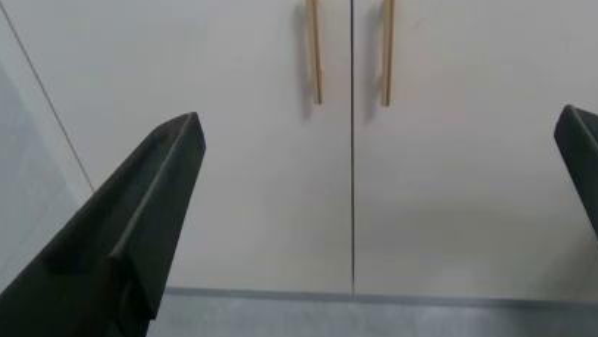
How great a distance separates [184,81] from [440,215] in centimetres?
41.3

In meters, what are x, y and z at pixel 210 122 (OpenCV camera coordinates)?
(-0.116, -0.059, 0.632)

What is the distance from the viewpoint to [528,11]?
1.539 feet

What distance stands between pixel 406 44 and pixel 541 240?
0.41m

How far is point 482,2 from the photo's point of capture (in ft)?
1.54

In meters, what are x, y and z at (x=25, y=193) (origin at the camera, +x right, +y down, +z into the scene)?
(-0.369, 0.034, 0.669)

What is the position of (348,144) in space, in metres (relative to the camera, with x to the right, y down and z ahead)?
(0.067, -0.030, 0.630)

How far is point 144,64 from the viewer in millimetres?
582

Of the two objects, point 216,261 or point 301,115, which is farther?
point 216,261

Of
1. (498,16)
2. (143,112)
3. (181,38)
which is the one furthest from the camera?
(143,112)

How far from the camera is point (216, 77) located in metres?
0.58

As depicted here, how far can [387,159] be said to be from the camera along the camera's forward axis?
640 millimetres

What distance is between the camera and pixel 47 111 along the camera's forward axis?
0.66m

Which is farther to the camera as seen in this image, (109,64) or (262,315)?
(262,315)

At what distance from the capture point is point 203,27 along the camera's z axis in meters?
0.54

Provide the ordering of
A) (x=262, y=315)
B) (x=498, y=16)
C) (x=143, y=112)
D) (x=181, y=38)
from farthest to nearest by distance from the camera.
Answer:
1. (x=262, y=315)
2. (x=143, y=112)
3. (x=181, y=38)
4. (x=498, y=16)

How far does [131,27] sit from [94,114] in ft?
0.51

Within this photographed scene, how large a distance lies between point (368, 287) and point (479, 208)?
27.5cm

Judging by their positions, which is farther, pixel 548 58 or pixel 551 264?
pixel 551 264

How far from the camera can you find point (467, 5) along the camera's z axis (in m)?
0.47

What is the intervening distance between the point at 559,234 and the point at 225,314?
0.66 metres

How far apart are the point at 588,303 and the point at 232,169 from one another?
30.46 inches

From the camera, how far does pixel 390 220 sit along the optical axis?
28.53 inches
